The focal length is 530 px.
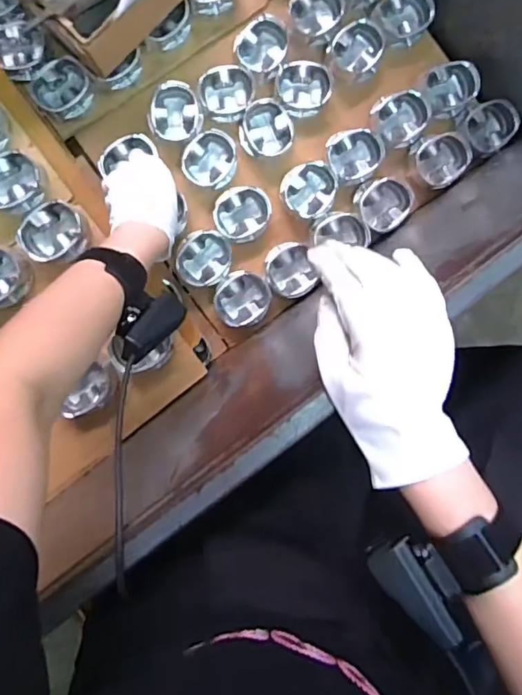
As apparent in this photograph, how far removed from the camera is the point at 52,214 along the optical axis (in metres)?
0.611

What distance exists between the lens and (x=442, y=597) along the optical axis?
381mm

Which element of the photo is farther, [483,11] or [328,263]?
[483,11]

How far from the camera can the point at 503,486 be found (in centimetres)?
55.4

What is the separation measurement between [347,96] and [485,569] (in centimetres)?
59.3

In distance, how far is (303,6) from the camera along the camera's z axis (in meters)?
0.649

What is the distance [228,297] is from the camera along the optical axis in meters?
0.719

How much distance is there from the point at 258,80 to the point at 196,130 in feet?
0.371

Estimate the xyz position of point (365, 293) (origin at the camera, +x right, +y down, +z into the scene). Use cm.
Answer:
(7.3, -4.1, 37.7)

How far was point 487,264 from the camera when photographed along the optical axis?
40.3 cm

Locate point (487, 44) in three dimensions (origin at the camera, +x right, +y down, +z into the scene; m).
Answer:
(0.298, -0.398, 0.645)

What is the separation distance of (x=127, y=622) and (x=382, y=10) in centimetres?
74.8

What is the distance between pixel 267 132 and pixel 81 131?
260 millimetres

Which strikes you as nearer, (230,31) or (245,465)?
(245,465)

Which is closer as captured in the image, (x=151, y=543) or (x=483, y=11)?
(x=151, y=543)

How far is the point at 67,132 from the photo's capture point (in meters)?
0.670

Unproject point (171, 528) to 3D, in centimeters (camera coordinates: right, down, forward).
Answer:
(-6.5, 12.5, 40.5)

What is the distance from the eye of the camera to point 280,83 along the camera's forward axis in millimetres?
676

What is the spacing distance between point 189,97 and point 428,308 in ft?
1.533

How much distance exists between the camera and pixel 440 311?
0.390m

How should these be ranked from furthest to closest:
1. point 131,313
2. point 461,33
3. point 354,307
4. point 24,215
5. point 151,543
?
point 461,33 > point 24,215 > point 131,313 > point 151,543 > point 354,307

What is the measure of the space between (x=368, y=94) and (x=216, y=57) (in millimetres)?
225

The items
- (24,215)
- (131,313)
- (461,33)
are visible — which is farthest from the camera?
(461,33)
